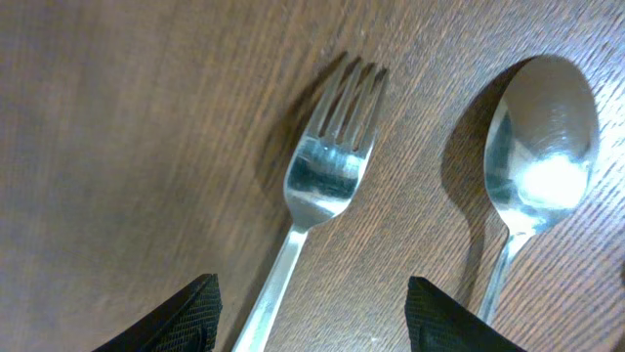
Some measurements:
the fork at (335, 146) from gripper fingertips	0.056 m
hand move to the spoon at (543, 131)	0.089 m to the right, 0.036 m up and 0.044 m forward
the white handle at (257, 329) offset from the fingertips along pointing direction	0.039 m
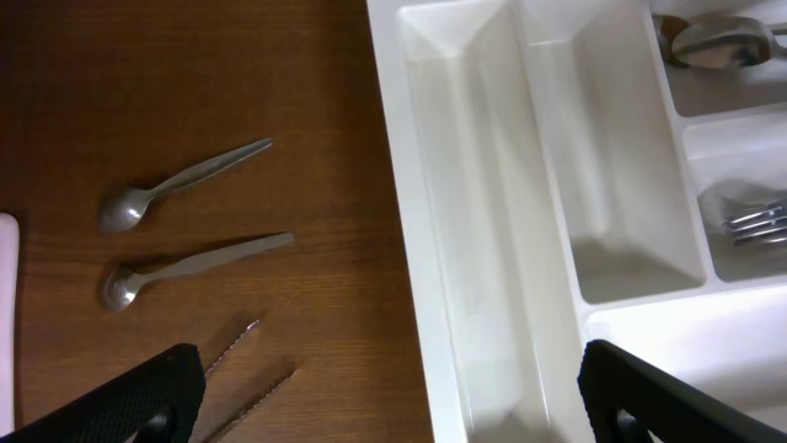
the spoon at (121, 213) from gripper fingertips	0.258 m
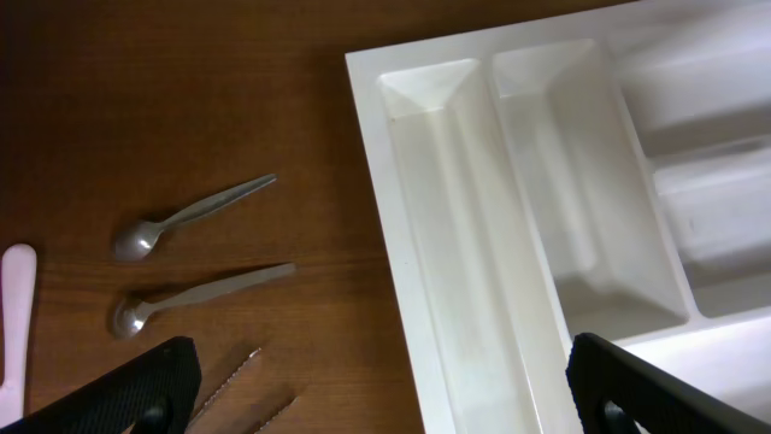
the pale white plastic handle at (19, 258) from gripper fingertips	0.317 m
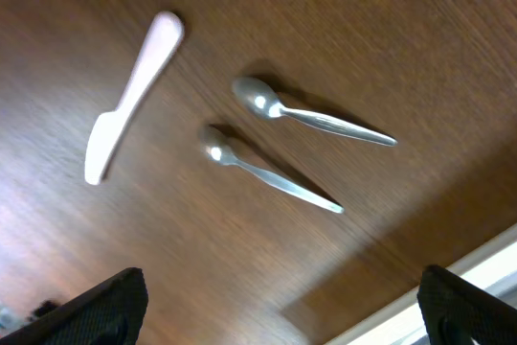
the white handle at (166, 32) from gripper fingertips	0.215 m
